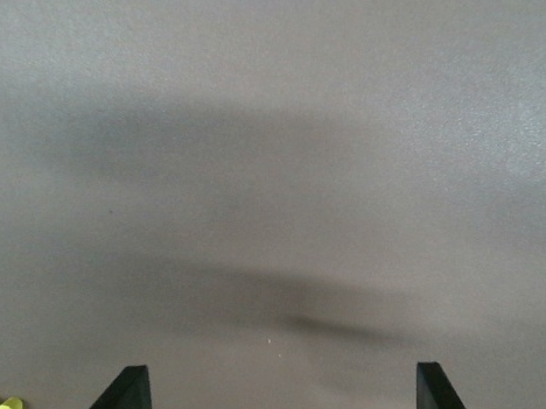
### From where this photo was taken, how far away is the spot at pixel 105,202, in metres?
0.22 m.

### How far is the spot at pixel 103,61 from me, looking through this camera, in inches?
8 in.

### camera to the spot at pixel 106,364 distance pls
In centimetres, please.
24 cm.

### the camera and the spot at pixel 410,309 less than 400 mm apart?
Yes.

